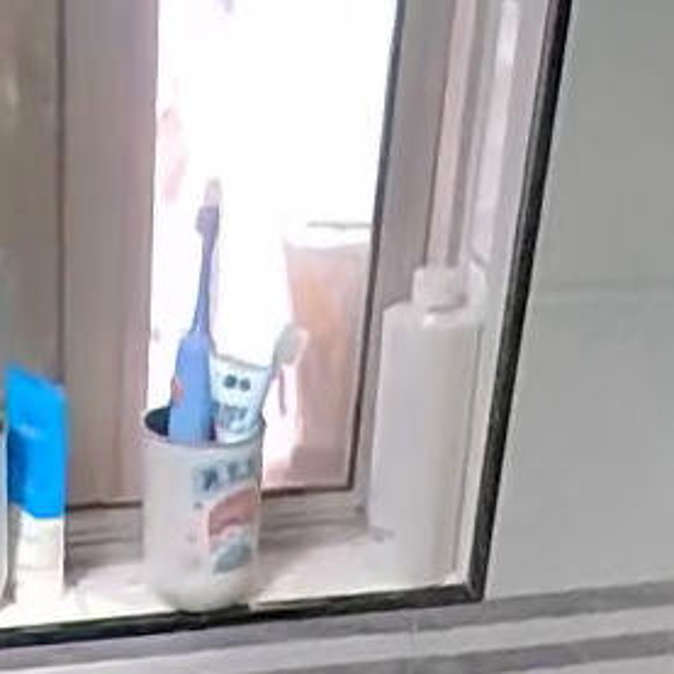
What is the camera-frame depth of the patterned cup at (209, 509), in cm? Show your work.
Opposite edges: (167, 408), (164, 603)
True size parallel to the image plane ≈ 13.4 cm
Size in pixels = sqrt((167 - 164)^2 + (603 - 408)^2) = 195 px
Focal length ≈ 1420 px
Distance from the camera = focal length * true size / size in pixels = 1420 * 13.4 / 195 = 97.6 cm
